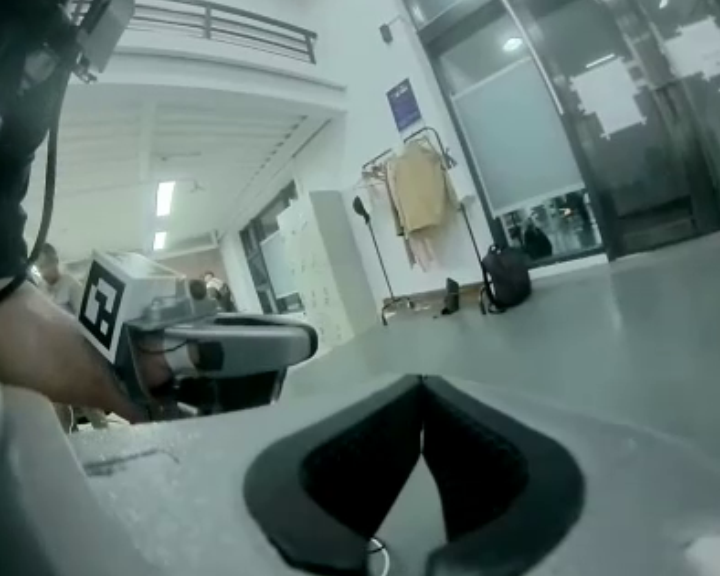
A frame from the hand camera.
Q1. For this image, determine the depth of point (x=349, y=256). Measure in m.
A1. 3.10 m

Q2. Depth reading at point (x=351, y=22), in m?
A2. 2.27 m

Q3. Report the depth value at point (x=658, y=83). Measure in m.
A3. 0.86 m

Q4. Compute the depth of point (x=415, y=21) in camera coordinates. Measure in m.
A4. 2.02 m

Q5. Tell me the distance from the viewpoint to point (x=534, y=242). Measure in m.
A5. 2.07 m

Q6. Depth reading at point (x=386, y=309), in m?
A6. 3.08 m

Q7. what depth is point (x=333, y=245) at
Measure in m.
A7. 3.00 m

